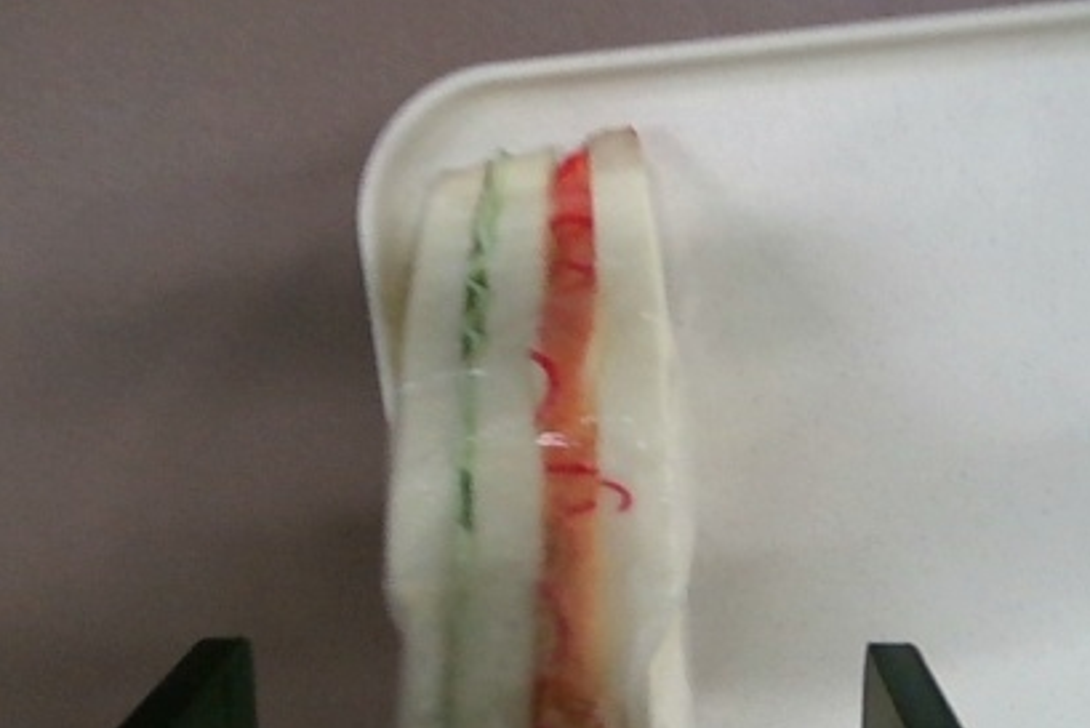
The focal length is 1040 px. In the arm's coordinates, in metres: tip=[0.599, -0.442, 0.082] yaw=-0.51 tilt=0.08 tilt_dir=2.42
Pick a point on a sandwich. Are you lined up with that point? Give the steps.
Sandwich: at (545, 566)
Where the gripper would land: (568, 653)
Gap right in the image ≈ -0.005 m
Gap up in the image ≈ 0.012 m
Image right, in the arm's axes = (cos(yaw), sin(yaw)) = (cos(-0.51), sin(-0.51)) = (0.873, -0.488)
Image up, in the arm's axes = (-sin(yaw), cos(yaw)) = (0.488, 0.873)
Move = gap right × image right + gap up × image up = -0.005 × (0.873, -0.488) + 0.012 × (0.488, 0.873) = (0.001, 0.013) m
Target = tip + move = (0.599, -0.442) + (0.001, 0.013) = (0.600, -0.429) m
Length of the move = √(0.001² + 0.013²) = 0.013 m
Lined up (within 0.02 m)? 0.013 < 0.02, so yes
